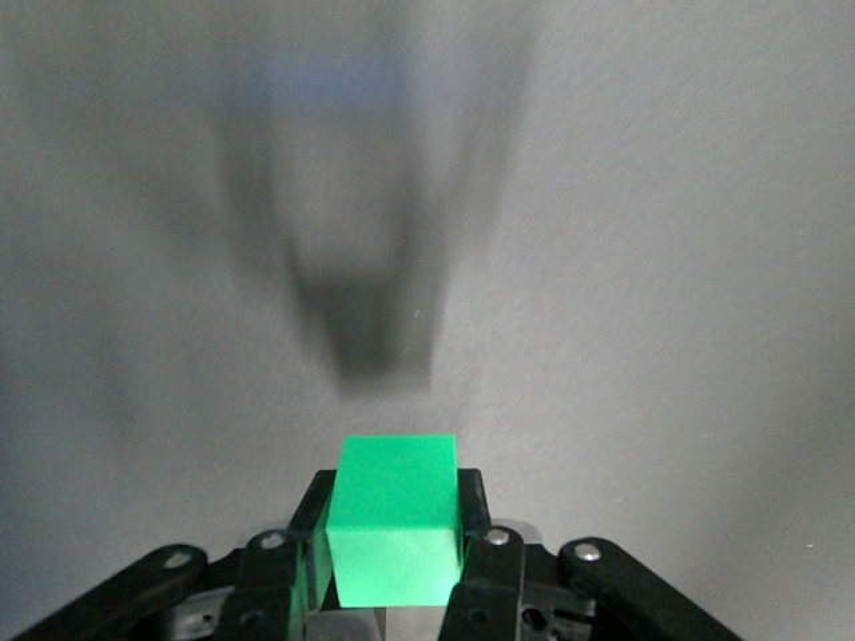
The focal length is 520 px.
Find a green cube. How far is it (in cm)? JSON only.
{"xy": [393, 524], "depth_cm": 13.6}
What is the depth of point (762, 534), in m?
0.260
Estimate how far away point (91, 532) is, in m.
0.228
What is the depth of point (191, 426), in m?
0.203
